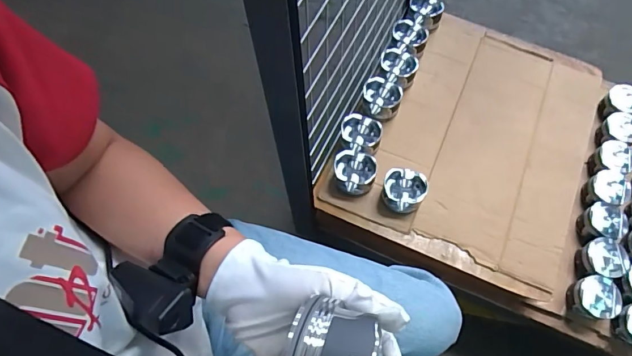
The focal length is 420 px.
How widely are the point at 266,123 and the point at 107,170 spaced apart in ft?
3.23

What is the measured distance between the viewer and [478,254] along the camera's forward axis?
0.79 m

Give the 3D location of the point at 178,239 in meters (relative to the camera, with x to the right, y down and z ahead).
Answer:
(-0.105, 0.049, 0.336)

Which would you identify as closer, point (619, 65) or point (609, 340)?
point (609, 340)

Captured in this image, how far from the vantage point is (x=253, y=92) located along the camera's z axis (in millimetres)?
1304

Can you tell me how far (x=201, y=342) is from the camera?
41.2 cm

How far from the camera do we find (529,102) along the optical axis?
963 mm

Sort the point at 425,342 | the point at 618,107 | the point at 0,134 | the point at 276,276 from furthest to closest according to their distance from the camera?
1. the point at 618,107
2. the point at 425,342
3. the point at 276,276
4. the point at 0,134

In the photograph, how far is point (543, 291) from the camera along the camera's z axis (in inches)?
29.30

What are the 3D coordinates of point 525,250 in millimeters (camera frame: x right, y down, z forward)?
(417, 145, 778)

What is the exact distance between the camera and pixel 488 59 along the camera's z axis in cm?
102.6

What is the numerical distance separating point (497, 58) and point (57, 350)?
1072mm

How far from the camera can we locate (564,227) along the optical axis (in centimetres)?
79.1

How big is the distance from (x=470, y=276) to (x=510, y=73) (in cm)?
54.1

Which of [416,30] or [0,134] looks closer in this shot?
[0,134]

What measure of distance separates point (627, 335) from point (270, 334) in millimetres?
795

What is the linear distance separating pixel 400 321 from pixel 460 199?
2.062 feet

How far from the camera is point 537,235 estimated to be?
79.2 centimetres

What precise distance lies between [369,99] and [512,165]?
35.0cm

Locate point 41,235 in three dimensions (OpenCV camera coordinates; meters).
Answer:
(-0.142, 0.031, 0.233)

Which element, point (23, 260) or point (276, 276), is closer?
point (23, 260)

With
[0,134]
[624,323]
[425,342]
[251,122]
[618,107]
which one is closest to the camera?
[0,134]

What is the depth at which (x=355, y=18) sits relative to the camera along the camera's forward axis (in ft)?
2.45
